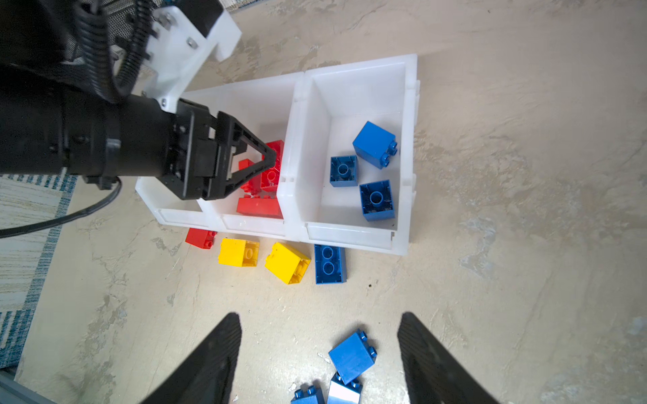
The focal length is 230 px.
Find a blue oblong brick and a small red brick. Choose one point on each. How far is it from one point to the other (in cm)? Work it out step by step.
Blue oblong brick: pixel (328, 264), depth ≈ 26.6 cm
Small red brick: pixel (201, 238), depth ≈ 34.2 cm
Difference across the image ≈ 18.9 cm
Depth difference = 34.2 − 26.6 = 7.6 cm
Straight-line distance = √(difference across the image² + depth difference²) = √(18.9² + 7.6²) = 20.4 cm
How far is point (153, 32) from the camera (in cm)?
15.7
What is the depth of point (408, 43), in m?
0.316
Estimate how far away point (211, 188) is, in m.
0.197
